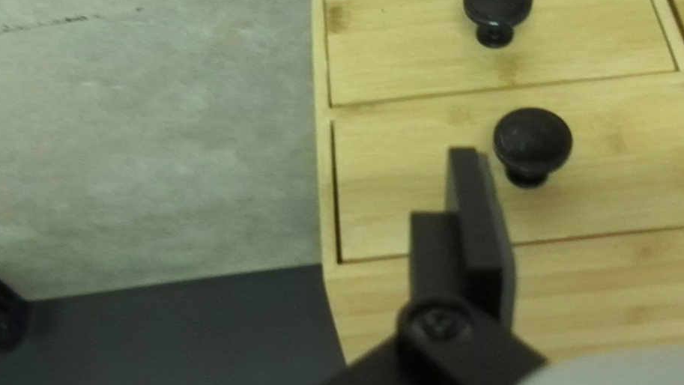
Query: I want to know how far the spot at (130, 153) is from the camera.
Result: 51.5 cm
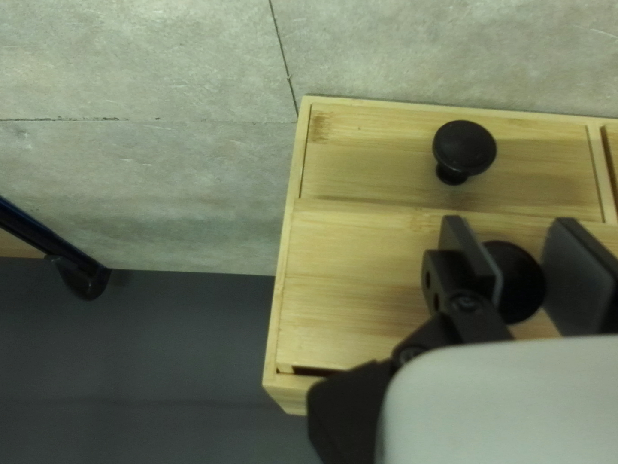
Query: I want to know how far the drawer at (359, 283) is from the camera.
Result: 18.7 cm
